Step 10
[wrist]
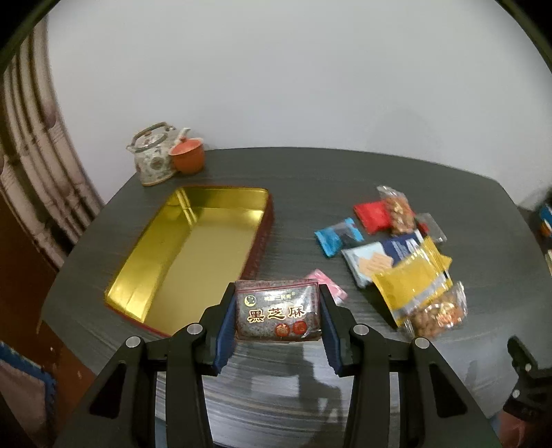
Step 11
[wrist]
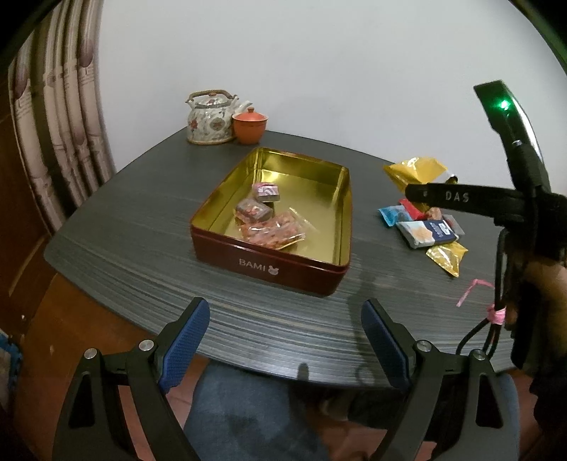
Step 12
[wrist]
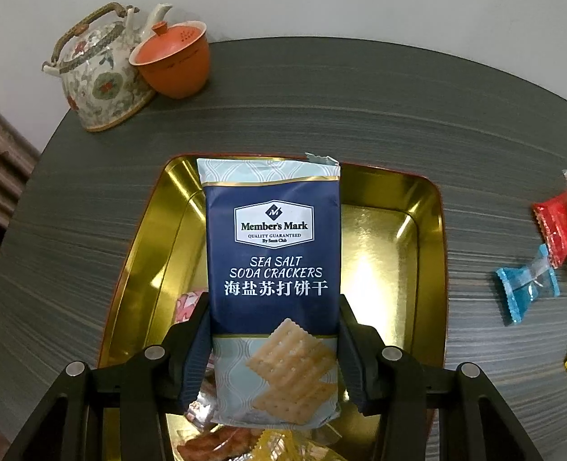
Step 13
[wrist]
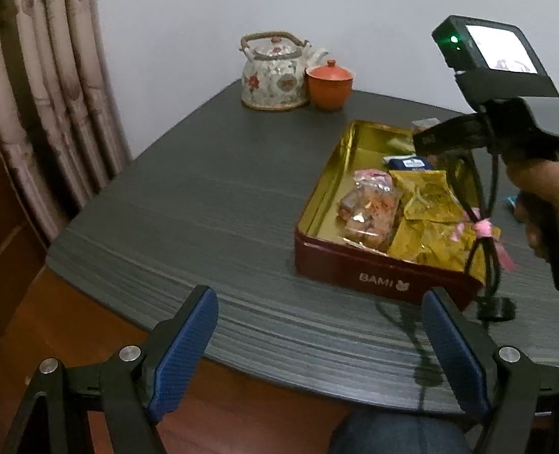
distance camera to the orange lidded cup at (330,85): 0.49 m
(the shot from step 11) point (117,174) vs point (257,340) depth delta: 0.16 m
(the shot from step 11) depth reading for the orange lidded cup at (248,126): 0.45 m
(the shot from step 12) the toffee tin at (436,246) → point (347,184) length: 0.07 m
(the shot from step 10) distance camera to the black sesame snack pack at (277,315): 0.10 m
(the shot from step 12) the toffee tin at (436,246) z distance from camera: 0.14 m
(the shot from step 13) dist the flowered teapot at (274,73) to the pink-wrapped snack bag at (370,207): 0.34 m
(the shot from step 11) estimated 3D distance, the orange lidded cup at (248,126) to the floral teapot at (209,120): 0.10 m
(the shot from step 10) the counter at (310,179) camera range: 0.41 m
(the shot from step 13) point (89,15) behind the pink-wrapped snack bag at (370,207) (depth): 0.36 m
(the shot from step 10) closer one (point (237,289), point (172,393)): Point (172,393)
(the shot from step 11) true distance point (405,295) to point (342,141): 0.48 m
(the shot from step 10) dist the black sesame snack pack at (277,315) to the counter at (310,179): 0.35 m
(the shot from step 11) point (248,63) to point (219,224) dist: 0.49 m
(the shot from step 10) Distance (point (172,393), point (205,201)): 0.34 m
